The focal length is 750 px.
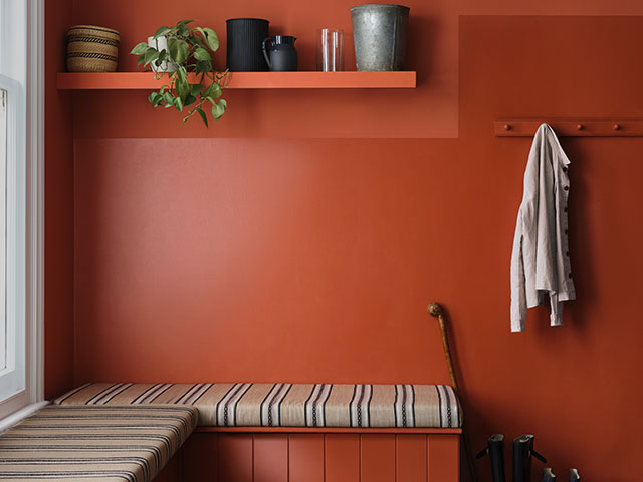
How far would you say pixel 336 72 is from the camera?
2.93m

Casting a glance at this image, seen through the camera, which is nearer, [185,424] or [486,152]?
[185,424]

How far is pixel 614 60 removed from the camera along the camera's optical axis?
3.08 metres

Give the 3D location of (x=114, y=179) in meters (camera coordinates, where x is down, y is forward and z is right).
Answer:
(-0.26, 3.20, -0.88)

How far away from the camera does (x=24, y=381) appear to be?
281 centimetres

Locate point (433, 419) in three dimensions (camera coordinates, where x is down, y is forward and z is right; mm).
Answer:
(655, 2768, 412)

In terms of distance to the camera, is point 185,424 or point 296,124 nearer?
point 185,424

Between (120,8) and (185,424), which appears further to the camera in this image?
(120,8)

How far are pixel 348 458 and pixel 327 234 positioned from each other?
91 centimetres

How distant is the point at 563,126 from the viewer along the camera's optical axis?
3064 mm

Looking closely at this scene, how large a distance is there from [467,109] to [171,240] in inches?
53.4

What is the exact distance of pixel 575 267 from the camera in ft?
10.2

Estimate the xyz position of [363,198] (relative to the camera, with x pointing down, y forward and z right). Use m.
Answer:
(-0.18, 3.15, 0.17)

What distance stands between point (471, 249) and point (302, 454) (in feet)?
3.53

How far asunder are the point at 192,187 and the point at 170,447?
116 centimetres

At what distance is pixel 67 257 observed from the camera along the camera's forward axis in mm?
3143

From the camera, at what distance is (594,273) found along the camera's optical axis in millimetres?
3096

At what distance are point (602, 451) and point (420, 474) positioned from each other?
848mm

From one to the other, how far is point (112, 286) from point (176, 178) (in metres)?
0.54

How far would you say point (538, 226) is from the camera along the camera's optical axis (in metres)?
2.99

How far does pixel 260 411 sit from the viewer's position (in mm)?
2797
